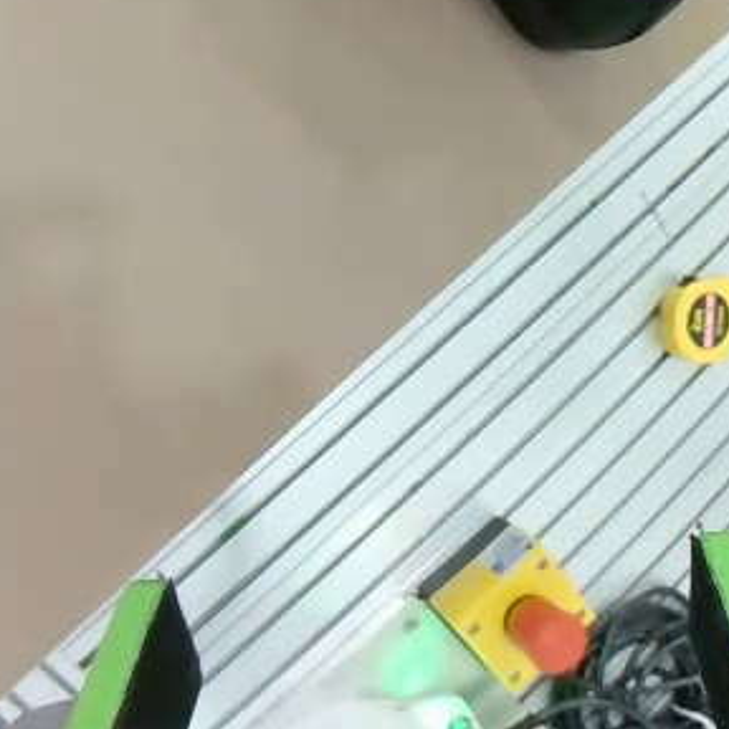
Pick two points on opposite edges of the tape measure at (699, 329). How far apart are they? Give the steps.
Real span ≈ 5.7 cm
Endpoints: (699, 279), (699, 363)
Apparent span = 363 - 279 = 84 px
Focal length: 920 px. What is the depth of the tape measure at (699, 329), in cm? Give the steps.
Depth = focal length × real span / apparent span = 920 × 5.7 / 84 = 62.4 cm
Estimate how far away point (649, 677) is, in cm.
62.9
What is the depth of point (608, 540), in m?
0.632
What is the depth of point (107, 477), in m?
0.358
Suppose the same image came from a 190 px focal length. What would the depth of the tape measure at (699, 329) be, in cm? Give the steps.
Depth = focal length × real span / apparent span = 190 × 5.7 / 84 = 12.9 cm
